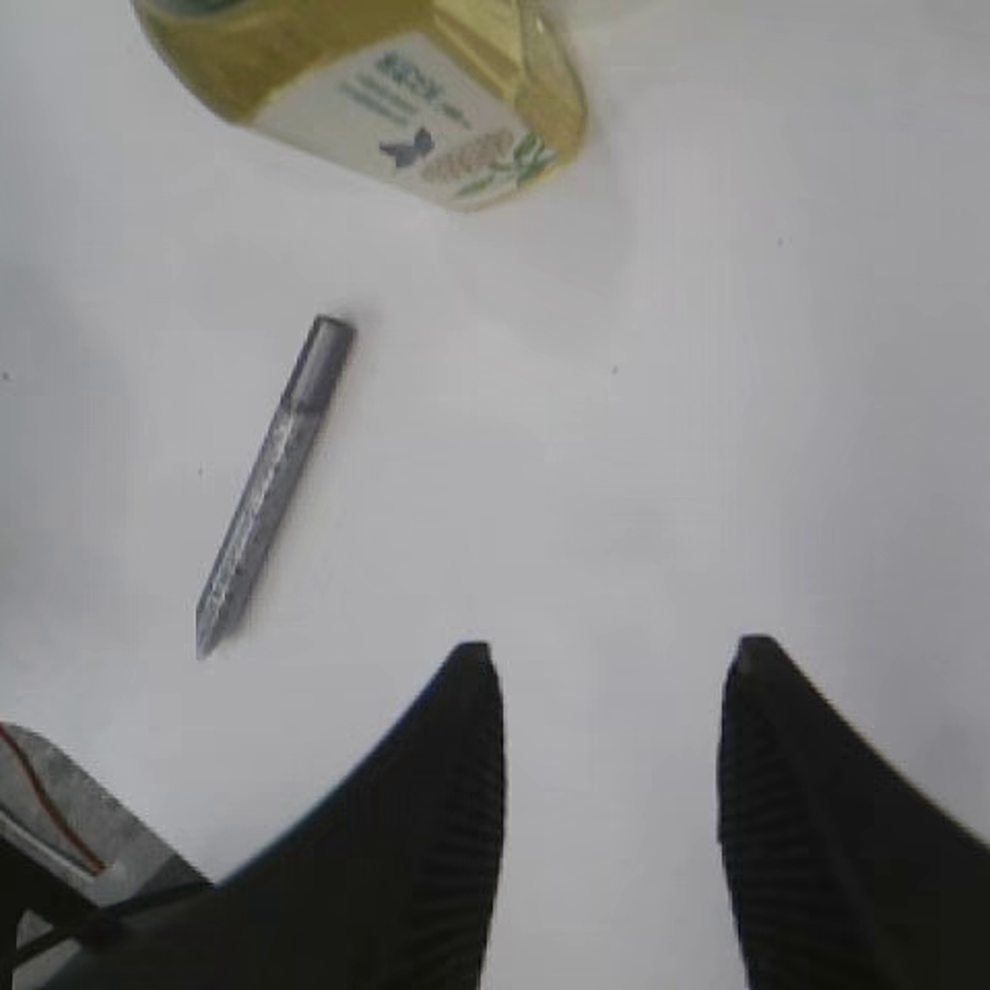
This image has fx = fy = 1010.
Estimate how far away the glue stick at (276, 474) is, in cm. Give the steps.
Actual span ~ 12.9 cm
Endpoints: (202, 656), (340, 317)
Span in pixels = sqrt((340 - 202)**2 + (656 - 317)**2) = 366 px
Distance from the camera = focal length * actual span / span in pixels = 1010 * 12.9 / 366 = 35.6 cm
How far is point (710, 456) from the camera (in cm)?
31.6
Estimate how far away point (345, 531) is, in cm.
35.2
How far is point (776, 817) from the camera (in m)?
0.089
